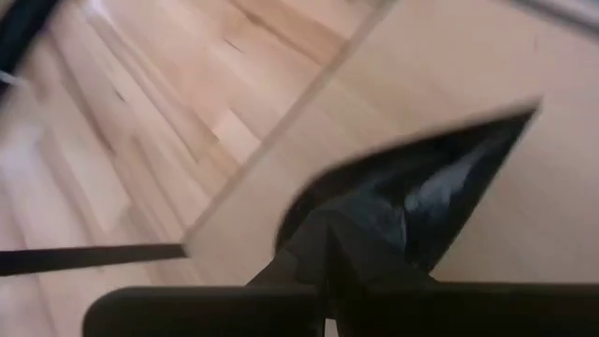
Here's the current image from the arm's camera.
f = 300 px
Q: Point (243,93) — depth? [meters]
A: It's roughly 0.237 meters from the lens.
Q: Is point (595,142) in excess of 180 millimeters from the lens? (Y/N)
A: N.
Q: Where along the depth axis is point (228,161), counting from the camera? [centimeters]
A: The depth is 23.0 centimeters.
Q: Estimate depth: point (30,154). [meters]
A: Depth: 0.348 meters.
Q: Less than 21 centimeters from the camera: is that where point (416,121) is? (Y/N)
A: Y.
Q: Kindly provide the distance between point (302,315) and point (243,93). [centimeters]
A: Around 22.0 centimeters, point to point.
